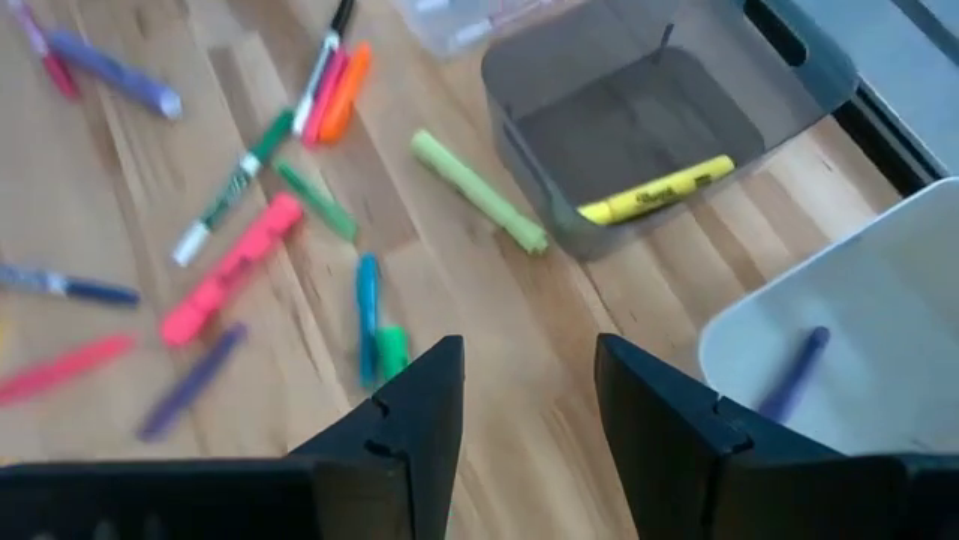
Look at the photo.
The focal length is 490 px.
* **the yellow marker at <655, 191> left or right of hand:** right
* **the light green marker at <477, 191> L/R:** left
* **tool tip to the light green marker at <477, 191> along axis (mm):** 239
